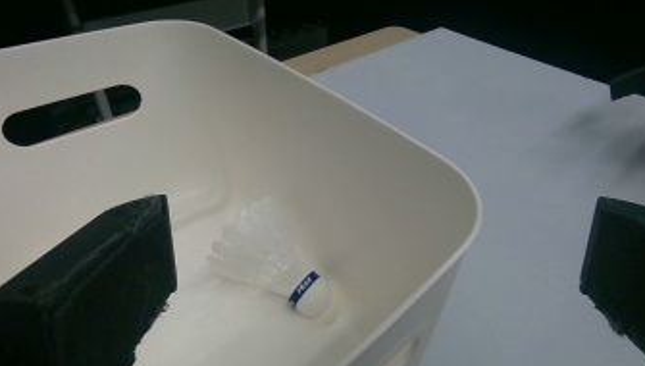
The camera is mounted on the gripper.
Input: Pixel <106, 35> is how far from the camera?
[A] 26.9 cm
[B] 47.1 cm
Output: [A] 26.9 cm
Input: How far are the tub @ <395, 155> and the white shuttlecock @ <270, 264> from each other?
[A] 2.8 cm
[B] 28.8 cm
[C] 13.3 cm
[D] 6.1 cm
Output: [C] 13.3 cm
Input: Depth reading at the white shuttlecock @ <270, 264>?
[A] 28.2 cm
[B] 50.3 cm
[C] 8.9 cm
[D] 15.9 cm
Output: [A] 28.2 cm
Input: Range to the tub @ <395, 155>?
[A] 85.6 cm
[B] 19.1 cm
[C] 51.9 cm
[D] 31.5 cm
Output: [B] 19.1 cm
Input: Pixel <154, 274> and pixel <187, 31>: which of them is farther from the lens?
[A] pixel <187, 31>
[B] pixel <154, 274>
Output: [A] pixel <187, 31>
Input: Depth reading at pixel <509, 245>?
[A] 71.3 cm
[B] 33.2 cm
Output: [B] 33.2 cm
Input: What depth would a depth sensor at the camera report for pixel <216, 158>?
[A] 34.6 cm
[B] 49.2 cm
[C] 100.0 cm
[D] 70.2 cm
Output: [A] 34.6 cm
